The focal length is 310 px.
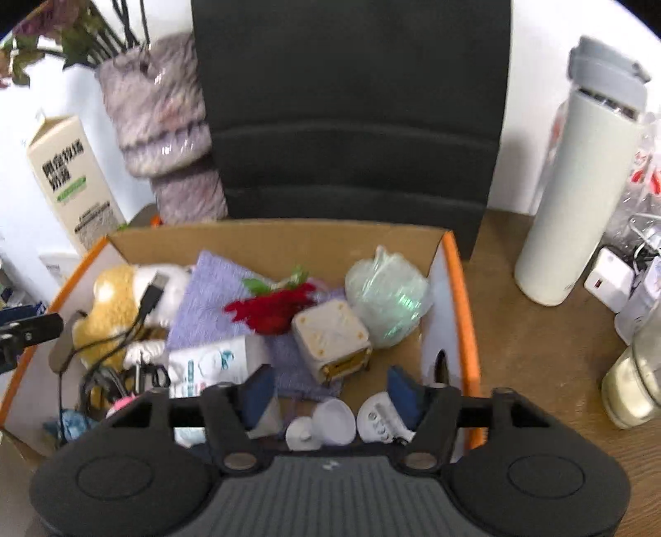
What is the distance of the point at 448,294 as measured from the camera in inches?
7.11

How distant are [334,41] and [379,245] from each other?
165mm

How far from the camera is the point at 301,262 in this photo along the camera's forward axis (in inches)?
9.75

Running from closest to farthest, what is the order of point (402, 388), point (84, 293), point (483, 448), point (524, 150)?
point (483, 448), point (402, 388), point (84, 293), point (524, 150)

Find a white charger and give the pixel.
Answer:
[607,279]

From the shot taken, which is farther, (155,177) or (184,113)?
(155,177)

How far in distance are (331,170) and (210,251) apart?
0.127 m

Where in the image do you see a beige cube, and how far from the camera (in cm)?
[331,339], 19.2 cm

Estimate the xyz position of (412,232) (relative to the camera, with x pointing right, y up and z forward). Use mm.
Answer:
(57, 46, 211)

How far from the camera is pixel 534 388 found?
0.193m

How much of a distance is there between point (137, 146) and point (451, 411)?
1.114 ft

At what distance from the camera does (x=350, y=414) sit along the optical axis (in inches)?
7.23

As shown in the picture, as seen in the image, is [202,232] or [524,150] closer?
[202,232]

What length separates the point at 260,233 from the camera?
230 millimetres

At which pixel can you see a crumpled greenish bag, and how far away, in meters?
[388, 298], 0.196 meters

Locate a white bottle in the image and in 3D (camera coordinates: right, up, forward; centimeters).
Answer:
(578,198), at (18.2, 7.3, 16.4)

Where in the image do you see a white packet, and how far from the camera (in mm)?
(211, 364), 174 mm

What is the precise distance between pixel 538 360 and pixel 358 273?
16.6cm

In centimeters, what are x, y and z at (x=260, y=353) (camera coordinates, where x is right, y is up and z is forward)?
(-4.4, -3.5, 18.4)

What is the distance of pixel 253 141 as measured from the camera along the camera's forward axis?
0.803 ft

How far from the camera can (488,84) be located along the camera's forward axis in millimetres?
160

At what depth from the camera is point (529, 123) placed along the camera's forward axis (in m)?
0.258
